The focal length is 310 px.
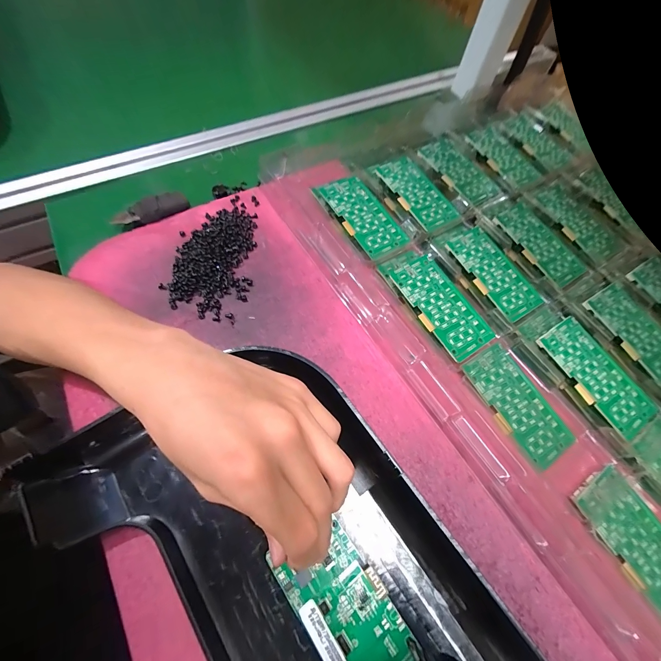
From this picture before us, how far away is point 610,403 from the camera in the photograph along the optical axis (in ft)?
0.800

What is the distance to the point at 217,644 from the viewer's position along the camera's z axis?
0.178 m

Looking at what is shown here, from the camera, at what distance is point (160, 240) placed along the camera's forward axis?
0.304 metres

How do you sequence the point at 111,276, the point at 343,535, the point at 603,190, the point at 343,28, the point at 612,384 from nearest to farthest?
the point at 343,535 < the point at 612,384 < the point at 111,276 < the point at 603,190 < the point at 343,28

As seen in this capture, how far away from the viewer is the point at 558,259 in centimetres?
30.8

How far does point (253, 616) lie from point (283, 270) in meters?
0.253

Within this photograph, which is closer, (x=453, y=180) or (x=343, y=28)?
(x=453, y=180)

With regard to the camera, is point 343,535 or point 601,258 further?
point 601,258

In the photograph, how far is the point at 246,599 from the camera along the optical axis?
0.617ft

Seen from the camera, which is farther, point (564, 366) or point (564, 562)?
point (564, 366)

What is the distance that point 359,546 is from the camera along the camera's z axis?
0.659 feet

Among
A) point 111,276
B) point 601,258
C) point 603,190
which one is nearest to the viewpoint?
point 111,276

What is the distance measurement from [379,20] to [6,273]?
1.228 meters

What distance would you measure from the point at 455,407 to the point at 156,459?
22.4 centimetres

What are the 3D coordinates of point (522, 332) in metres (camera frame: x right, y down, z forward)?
(0.169, 0.002, 0.273)

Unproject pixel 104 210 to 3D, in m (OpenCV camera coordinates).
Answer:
(-0.250, -0.133, 0.344)

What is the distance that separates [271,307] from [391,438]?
0.490 feet

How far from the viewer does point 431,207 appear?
322mm

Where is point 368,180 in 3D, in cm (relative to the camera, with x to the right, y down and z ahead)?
(4.2, -16.6, 34.5)

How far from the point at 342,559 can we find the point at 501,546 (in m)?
0.111

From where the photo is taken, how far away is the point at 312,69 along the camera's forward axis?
3.328 ft

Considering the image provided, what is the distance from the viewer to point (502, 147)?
0.374 metres

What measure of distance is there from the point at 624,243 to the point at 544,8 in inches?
11.96
